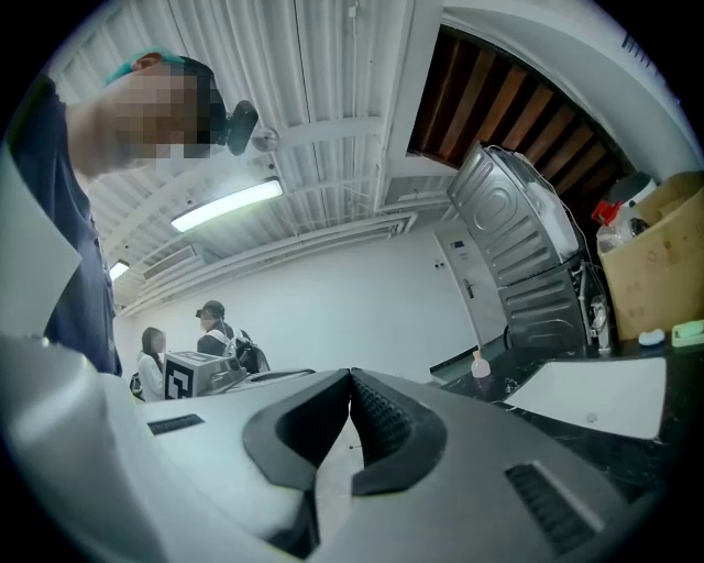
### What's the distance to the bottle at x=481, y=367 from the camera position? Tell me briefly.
Maybe 0.54 m.

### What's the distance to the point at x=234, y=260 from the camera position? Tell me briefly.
Maybe 2.12 m.

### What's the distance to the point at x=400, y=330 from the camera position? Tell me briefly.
Maybe 2.23 m.

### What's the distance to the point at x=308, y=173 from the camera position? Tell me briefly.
Maybe 1.55 m.

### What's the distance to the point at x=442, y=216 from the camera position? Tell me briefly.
Maybe 2.72 m.

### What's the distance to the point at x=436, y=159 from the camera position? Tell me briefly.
Maybe 1.43 m.

